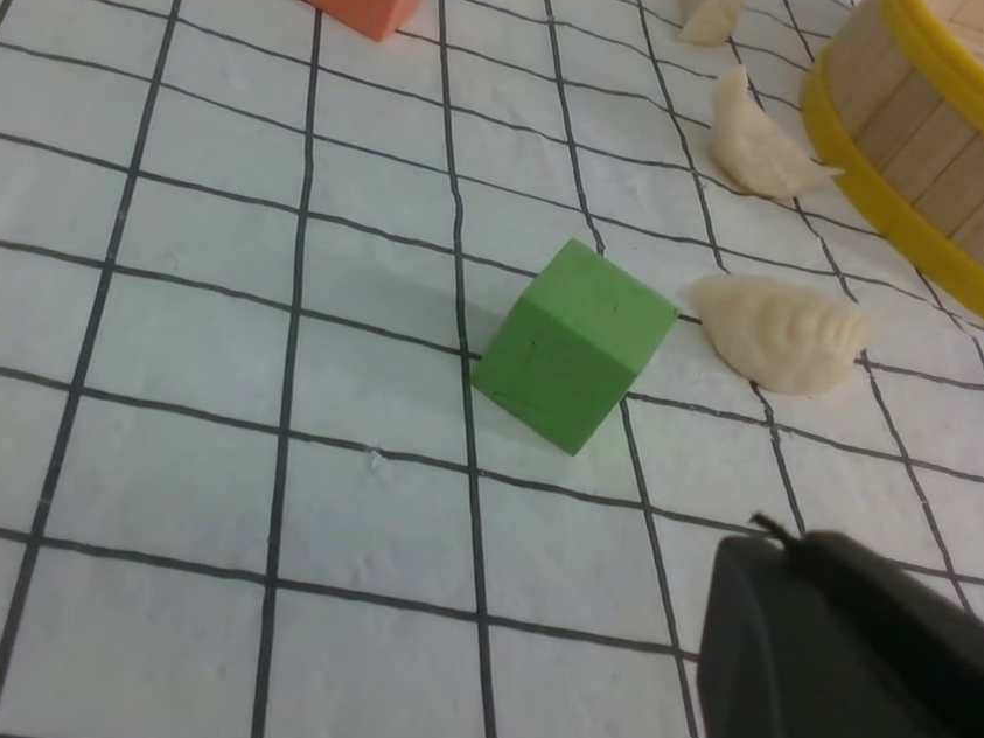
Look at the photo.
Horizontally speaking, is the white dumpling at pixel <789, 333> between the green cube at pixel <586, 325> and the left edge of the image? Answer: No
A tool is carried from the green cube at pixel <586, 325> straight over to the white dumpling at pixel <789, 333>. Does it head left or right in the picture? Answer: Right
